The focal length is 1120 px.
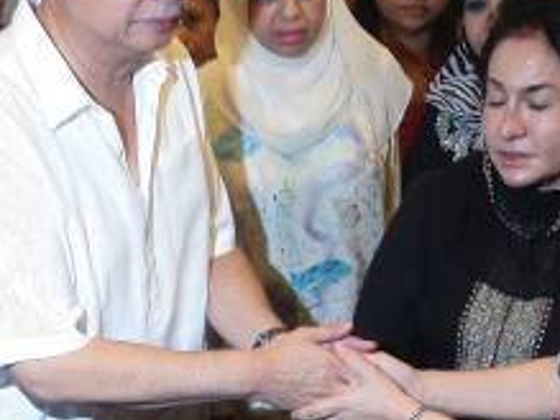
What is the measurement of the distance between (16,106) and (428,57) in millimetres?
1680

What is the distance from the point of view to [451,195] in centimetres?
192

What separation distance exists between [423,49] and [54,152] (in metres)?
1.65

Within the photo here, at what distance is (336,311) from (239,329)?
1.83ft

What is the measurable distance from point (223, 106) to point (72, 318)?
1077mm

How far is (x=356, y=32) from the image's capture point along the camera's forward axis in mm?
2653

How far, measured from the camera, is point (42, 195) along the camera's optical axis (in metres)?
1.50

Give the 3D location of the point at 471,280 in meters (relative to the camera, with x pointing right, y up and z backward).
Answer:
(0.32, -0.12, -1.85)

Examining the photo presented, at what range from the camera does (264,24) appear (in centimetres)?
254

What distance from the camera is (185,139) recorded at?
1.79 meters

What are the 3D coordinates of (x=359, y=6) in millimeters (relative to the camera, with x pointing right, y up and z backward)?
(220, 550, -3111)

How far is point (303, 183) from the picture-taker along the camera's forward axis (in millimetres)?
2400

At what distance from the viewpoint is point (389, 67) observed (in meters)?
2.67

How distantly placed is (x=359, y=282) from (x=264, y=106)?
437 mm

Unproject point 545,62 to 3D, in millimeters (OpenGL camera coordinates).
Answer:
(439, 243, -1841)

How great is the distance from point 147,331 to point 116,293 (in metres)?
0.10

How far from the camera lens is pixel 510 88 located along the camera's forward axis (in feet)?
6.10

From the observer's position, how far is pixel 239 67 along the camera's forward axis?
8.39 feet
